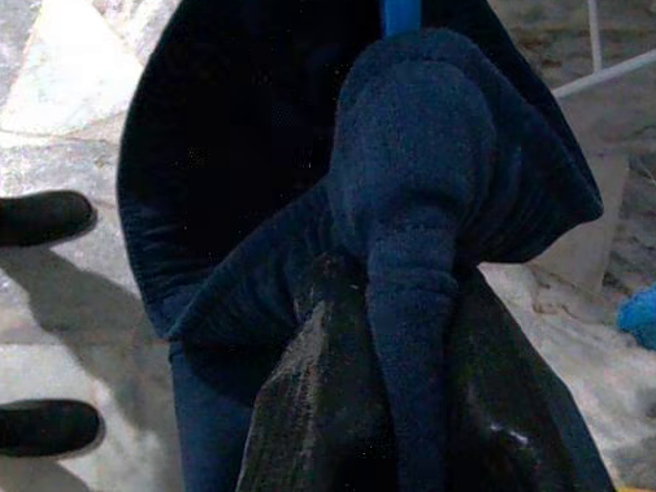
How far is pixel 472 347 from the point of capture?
2.43 inches

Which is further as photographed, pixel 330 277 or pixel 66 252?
pixel 66 252

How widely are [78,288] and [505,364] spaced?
2.572 feet

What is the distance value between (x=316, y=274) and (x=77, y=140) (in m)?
0.848

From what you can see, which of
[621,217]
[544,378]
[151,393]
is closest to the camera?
[544,378]

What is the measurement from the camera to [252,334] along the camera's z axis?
12.7 cm

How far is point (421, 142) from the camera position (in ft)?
0.238

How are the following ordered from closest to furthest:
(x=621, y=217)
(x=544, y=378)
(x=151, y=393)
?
(x=544, y=378) → (x=151, y=393) → (x=621, y=217)

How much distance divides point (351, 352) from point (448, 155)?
0.031m

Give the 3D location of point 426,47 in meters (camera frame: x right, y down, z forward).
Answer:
(0.016, -0.031, 0.082)

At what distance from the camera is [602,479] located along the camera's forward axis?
5.4cm

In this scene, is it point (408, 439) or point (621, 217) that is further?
point (621, 217)

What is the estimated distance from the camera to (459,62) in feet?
0.268

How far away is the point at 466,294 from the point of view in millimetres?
70

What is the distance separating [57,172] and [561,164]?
2.741ft

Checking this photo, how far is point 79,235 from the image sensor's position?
0.771 meters

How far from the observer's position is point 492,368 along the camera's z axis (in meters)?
0.059

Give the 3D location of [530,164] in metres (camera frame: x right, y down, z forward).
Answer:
(0.036, -0.015, 0.092)

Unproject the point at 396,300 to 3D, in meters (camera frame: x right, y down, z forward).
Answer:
(0.009, 0.007, 0.066)

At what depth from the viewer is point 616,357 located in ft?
2.958

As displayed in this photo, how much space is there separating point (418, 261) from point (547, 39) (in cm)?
121.0

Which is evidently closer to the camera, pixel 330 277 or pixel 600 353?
pixel 330 277

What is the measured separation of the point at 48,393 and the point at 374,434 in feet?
2.512
